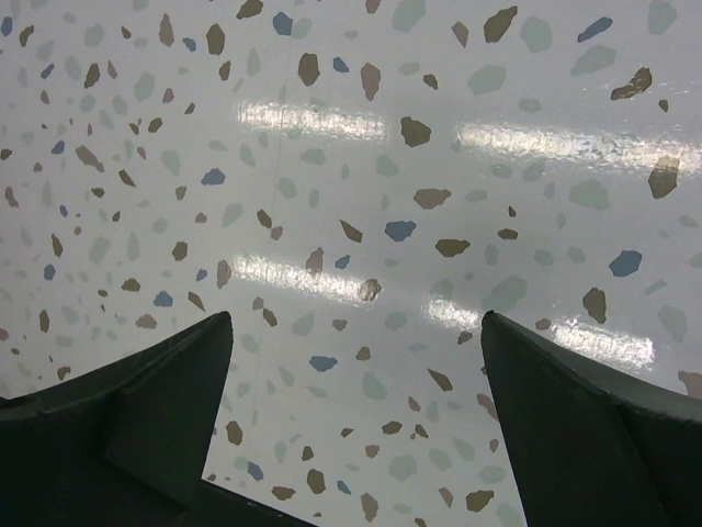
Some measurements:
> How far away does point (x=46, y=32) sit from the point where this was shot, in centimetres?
32.3 centimetres or so.
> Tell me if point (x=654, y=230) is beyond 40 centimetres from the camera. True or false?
False
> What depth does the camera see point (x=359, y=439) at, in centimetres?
28.7 centimetres, roughly.
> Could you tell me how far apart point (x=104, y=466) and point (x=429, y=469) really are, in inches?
Somewhere around 9.3 inches.
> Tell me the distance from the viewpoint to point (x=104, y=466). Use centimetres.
It's roughly 7.5 centimetres from the lens.
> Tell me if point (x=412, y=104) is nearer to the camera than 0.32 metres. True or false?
True
